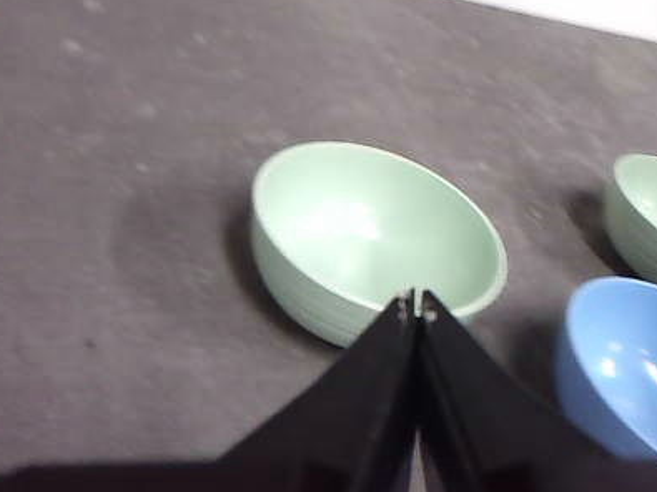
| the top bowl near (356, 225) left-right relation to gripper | left |
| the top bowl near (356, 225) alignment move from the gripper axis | left 3.4 centimetres, down 11.8 centimetres |
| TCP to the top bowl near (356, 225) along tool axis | 28.9 centimetres |
